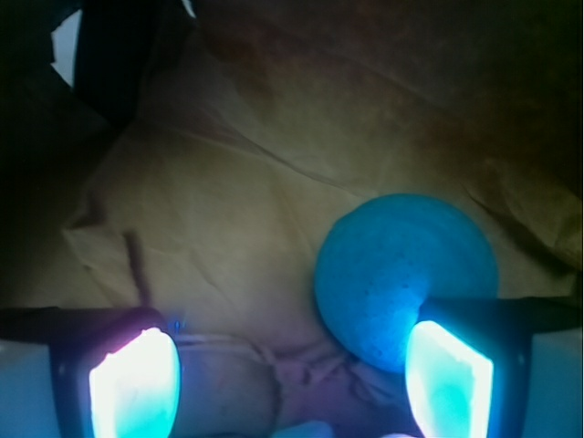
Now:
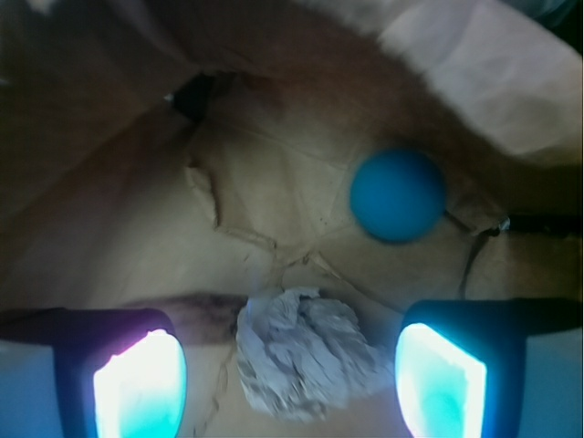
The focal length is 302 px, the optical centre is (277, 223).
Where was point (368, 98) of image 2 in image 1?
[419, 68]
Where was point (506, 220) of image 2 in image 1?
out of view
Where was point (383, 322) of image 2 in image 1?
out of view
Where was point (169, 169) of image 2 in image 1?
[58, 210]
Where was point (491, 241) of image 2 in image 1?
out of view
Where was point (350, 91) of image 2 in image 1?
[389, 59]
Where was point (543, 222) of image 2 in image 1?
out of view
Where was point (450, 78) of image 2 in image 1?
moved
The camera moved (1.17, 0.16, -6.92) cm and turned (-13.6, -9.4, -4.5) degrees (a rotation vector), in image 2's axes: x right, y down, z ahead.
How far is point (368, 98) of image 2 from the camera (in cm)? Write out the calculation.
Same point in image 1: (419, 68)
Lens distortion: too large to triangulate
Depth ~ 12.4 cm
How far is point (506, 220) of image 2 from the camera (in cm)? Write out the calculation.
Same point in image 1: out of view, so can't triangulate
Depth ~ 12.3 cm
